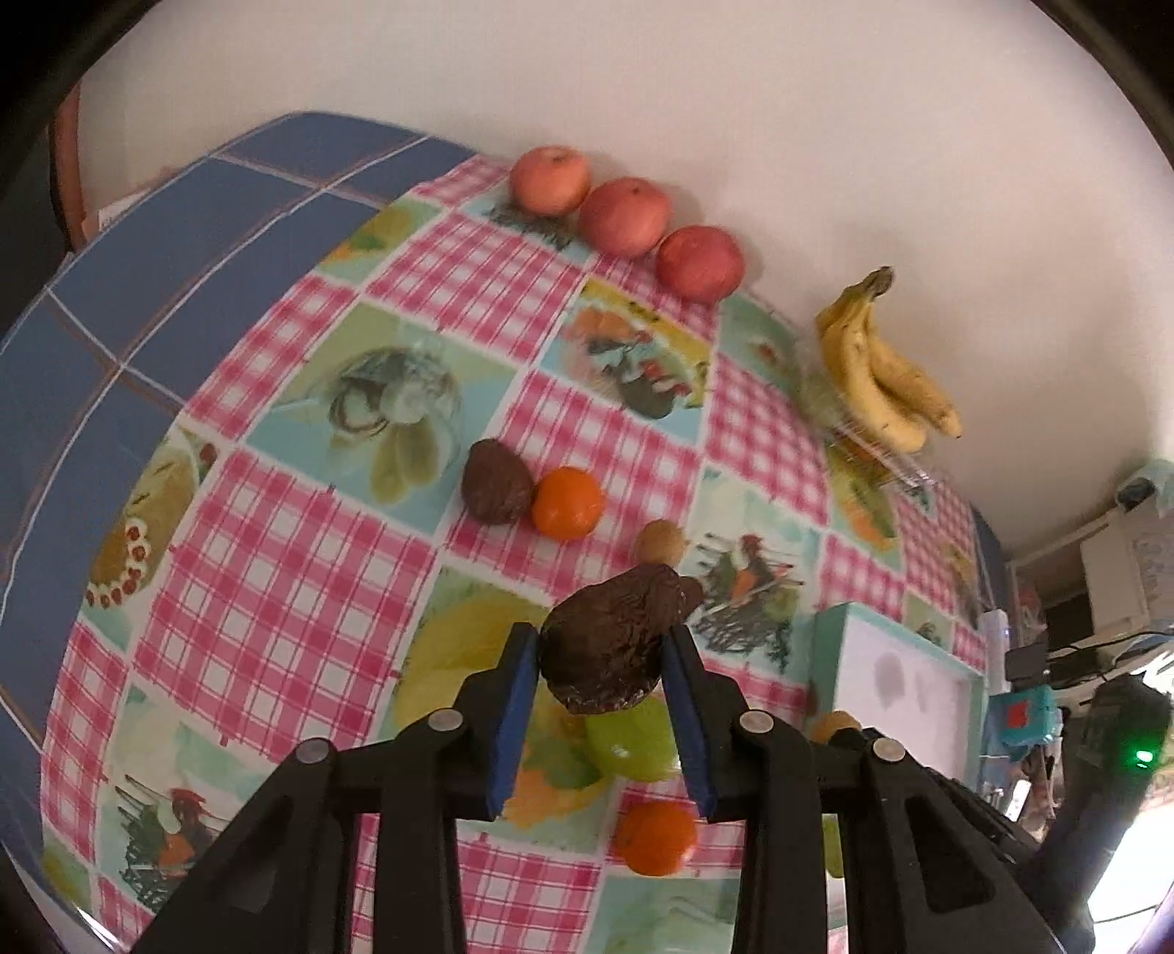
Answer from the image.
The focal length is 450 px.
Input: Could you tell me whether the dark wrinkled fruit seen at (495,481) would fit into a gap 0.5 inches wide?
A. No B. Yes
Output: A
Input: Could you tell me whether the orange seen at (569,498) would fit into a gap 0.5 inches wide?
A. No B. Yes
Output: A
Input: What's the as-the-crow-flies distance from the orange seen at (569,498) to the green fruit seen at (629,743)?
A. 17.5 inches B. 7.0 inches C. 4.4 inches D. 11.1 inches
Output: C
